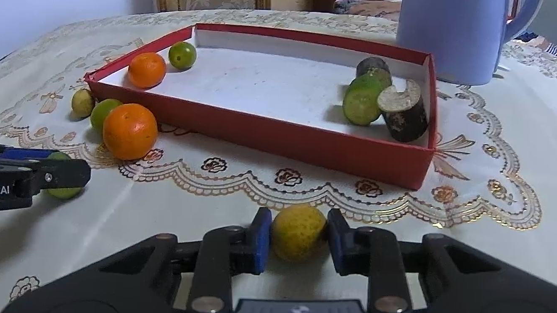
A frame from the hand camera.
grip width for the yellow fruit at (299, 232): 2.1cm.
